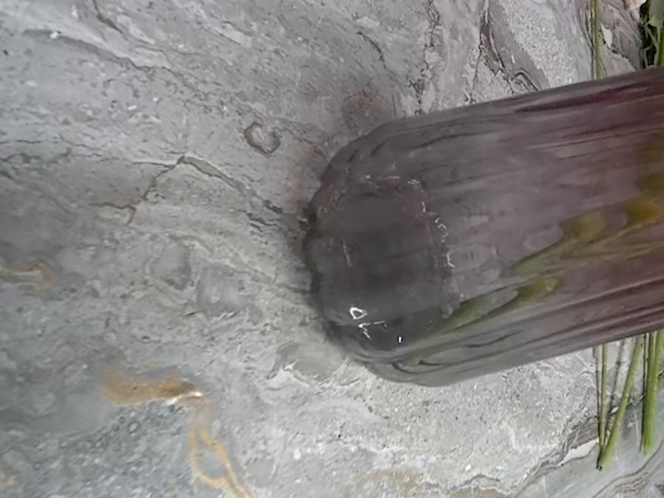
(1) So how far away from us is the surface at (x=75, y=101) in this picture?
Solution: About 19.2cm.
(2) Let me know the depth of the surface at (x=467, y=76).
Solution: About 31.5cm.
(3) Which is the closer of the two, the surface at (x=36, y=33) or the surface at (x=500, y=394)?
Solution: The surface at (x=36, y=33).
(4) What depth would a depth sensor at the camera report for the surface at (x=293, y=482)?
Solution: About 21.0cm.
(5) Work out how far the surface at (x=155, y=379) is from the camera's viewpoint.
Solution: About 19.0cm.
(6) Between the surface at (x=500, y=394) and the surface at (x=467, y=76), what's the distance?
Solution: About 16.4cm.
